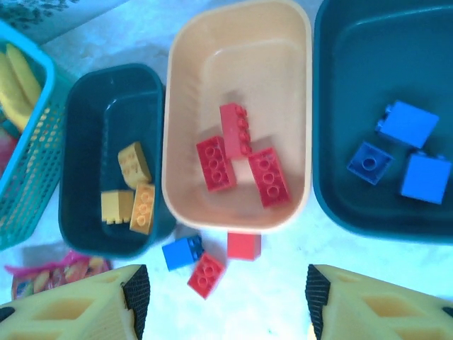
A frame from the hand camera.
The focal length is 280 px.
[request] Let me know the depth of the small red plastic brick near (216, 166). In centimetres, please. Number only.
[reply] 34.8
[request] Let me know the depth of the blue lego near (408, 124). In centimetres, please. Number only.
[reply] 25.6
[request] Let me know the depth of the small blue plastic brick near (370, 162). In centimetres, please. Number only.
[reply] 27.8
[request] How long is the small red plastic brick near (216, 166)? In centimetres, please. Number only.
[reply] 6.5
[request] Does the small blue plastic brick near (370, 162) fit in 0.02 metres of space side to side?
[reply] No
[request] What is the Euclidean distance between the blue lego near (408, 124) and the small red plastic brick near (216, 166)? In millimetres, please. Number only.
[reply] 207
